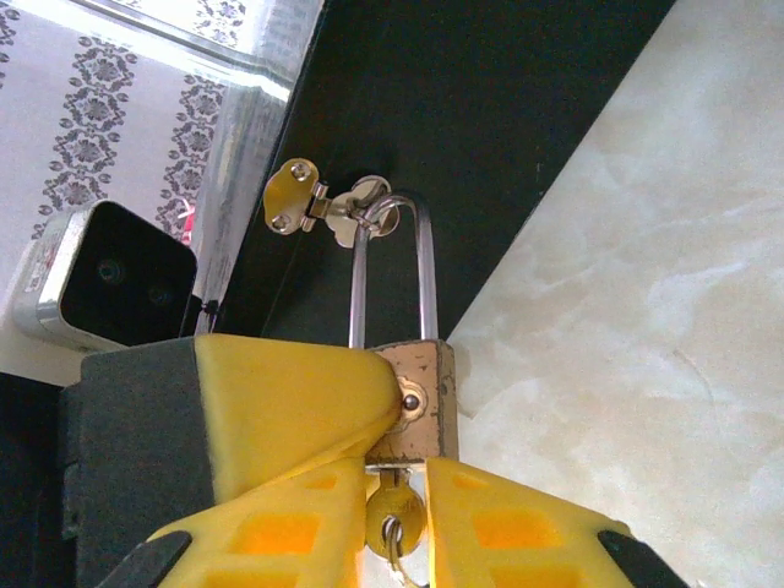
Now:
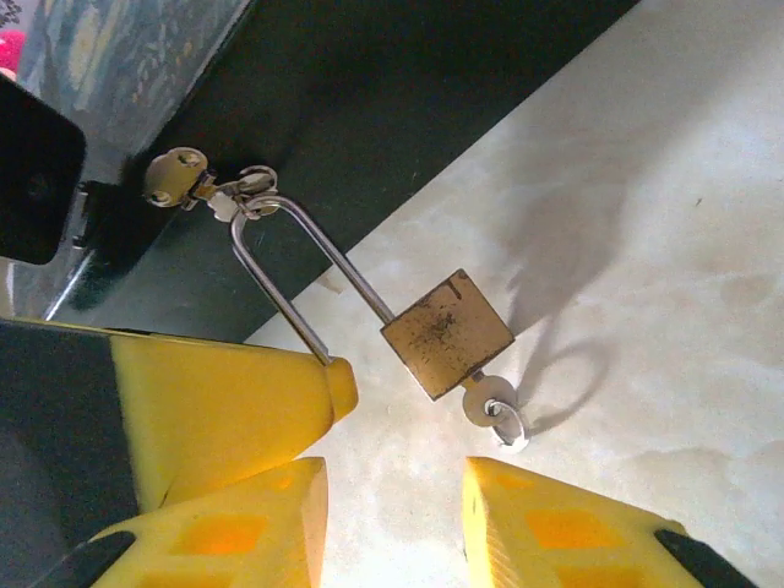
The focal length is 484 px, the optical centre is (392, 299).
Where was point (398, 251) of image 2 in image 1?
[533, 368]
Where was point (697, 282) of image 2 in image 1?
out of view
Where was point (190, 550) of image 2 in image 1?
on the gripper
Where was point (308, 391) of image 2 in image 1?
moved
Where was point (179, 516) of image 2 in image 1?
on the gripper
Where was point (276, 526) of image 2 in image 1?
on the gripper
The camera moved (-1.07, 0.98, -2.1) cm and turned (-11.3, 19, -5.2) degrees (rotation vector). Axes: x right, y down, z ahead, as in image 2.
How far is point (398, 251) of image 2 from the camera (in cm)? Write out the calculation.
Match in image 1: (533, 368)
Lens distortion: small
Without the rotation = (533, 368) rotated by (11.3, -19, 5.2) degrees = (366, 275)
Shift in x = 366 - 398 = -32 px
Pixels from centre = 366 - 392 = -26 px
Depth = (focal length × move right - pixels from centre × move ahead) / shift = (484 × (-1.07) - (-26) × (-2.1)) / (-32) = (-517.88 - 54.6) / (-32) = -572.48 / (-32) = 17.9 cm
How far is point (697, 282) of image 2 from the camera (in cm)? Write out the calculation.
Match in image 1: out of view, so can't triangulate
Depth by eye ≈ 11.3 cm
